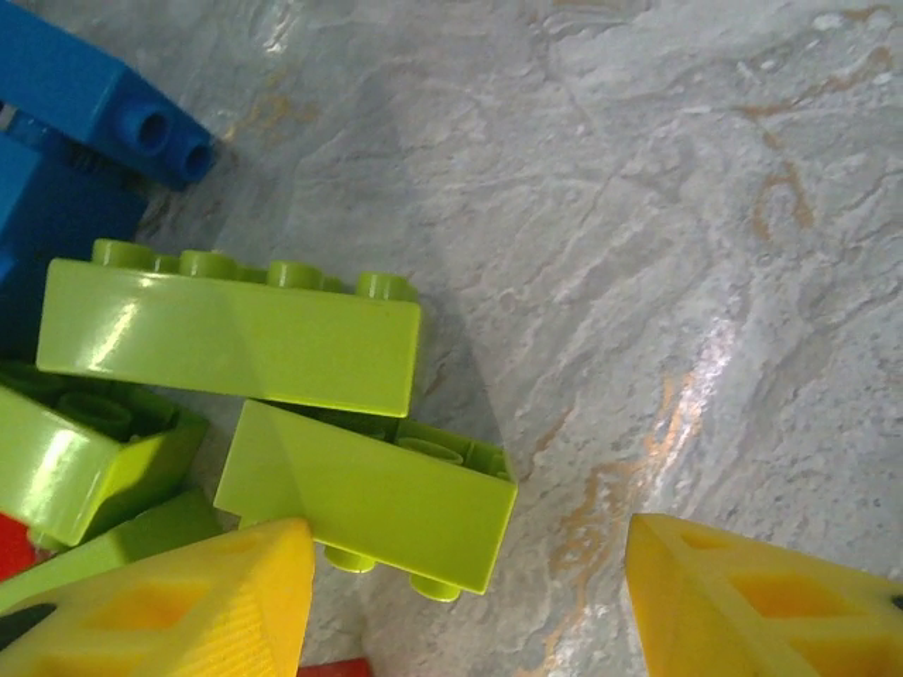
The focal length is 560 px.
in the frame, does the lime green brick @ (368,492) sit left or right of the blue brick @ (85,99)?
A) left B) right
B) right
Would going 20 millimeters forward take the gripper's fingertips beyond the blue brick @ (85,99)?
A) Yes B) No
B) No
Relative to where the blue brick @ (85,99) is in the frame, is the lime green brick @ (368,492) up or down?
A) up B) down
B) down
